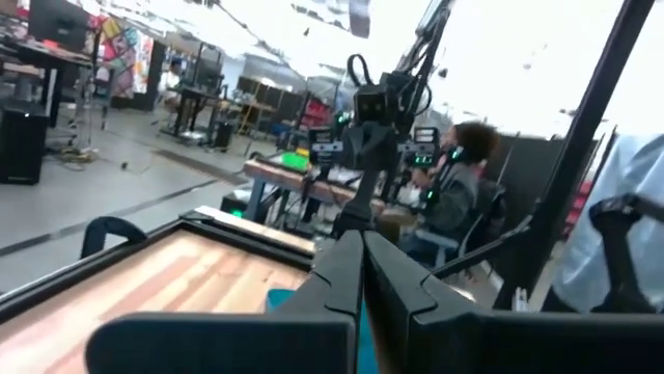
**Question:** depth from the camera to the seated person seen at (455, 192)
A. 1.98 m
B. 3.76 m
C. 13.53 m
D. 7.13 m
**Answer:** A

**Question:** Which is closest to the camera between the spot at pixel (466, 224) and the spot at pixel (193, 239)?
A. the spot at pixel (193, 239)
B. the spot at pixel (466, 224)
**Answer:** A

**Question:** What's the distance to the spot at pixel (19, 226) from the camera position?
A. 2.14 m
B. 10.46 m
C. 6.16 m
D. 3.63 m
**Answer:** A

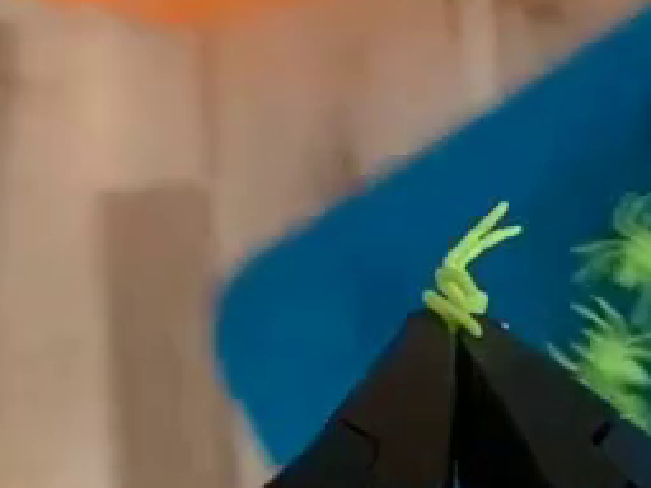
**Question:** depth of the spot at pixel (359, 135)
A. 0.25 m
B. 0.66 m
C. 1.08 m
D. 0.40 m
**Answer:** A

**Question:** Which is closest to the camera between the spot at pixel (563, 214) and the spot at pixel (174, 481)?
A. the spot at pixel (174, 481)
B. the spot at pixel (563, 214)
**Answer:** B

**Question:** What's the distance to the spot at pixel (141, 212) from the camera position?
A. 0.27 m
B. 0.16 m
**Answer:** A

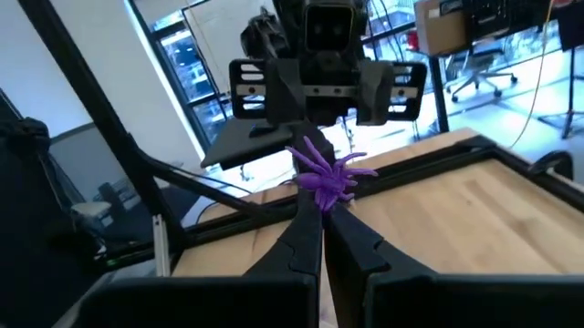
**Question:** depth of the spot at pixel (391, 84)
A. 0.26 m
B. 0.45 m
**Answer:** A

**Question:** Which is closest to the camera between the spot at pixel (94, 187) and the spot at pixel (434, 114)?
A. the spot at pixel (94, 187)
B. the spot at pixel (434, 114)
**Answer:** A

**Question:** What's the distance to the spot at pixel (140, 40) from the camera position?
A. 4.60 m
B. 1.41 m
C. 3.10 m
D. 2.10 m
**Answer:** C

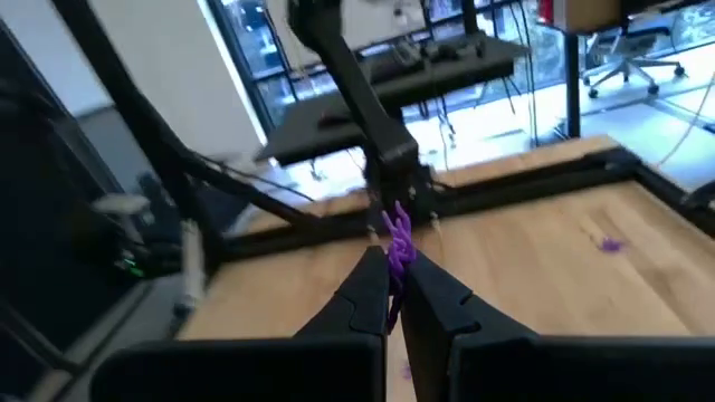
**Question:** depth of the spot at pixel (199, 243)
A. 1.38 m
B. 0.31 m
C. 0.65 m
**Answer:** C

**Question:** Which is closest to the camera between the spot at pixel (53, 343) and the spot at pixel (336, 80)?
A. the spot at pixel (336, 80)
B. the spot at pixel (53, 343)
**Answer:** A

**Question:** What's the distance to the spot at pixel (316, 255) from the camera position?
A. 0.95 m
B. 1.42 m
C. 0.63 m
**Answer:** C

